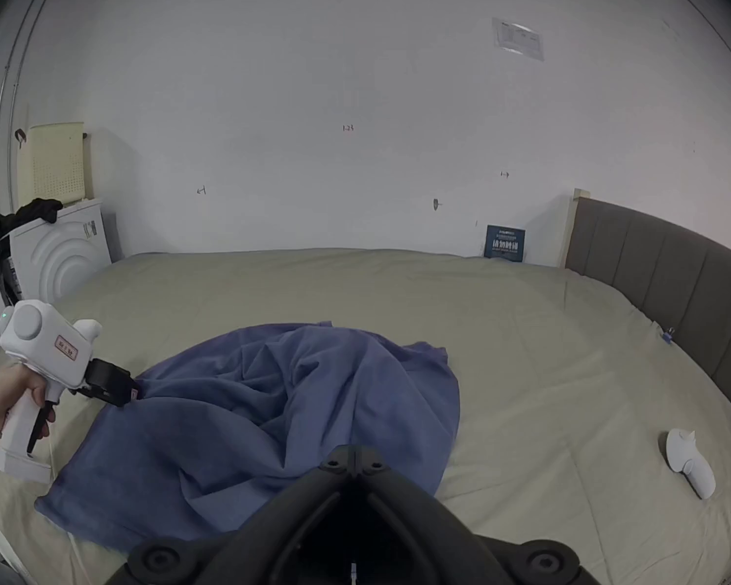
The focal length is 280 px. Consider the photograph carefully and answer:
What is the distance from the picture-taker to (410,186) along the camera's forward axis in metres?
1.002

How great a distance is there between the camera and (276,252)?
974 mm

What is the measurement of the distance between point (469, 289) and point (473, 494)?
52.7cm

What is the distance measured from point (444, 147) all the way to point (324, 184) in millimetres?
471

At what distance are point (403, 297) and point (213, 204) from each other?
946 millimetres

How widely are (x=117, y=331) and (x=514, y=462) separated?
29.08 inches

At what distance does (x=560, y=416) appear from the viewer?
0.287 m

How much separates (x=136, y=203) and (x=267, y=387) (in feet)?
4.600

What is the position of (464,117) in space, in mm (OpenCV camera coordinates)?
(368, -664, 885)

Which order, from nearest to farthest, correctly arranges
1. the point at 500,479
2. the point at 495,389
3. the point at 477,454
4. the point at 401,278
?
the point at 500,479
the point at 477,454
the point at 495,389
the point at 401,278

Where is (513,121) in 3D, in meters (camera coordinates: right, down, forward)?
(0.567, -0.681, 0.866)

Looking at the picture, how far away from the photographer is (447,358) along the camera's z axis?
0.402m

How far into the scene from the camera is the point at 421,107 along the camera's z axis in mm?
885

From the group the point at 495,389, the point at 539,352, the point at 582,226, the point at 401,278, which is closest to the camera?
the point at 495,389

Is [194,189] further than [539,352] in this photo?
Yes

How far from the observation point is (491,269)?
0.828 metres

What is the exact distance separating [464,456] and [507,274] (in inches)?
26.48

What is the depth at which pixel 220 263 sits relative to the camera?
0.856 m

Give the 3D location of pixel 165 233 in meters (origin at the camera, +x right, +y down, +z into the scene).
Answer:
(-0.954, -0.312, 1.105)

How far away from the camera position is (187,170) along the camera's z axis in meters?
0.997

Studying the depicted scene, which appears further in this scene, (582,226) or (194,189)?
(194,189)

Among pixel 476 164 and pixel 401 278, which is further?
pixel 476 164

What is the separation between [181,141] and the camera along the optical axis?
0.944 meters
